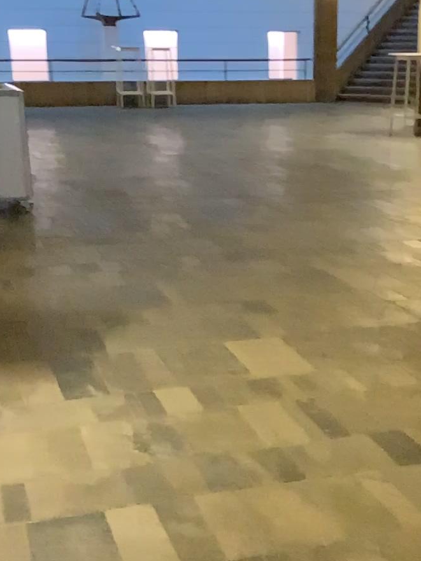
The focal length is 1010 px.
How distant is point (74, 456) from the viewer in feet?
12.1

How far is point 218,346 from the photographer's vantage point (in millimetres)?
4853

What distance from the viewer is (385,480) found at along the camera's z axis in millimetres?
3430

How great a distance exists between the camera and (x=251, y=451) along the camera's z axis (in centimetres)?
369

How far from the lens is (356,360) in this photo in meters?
4.63
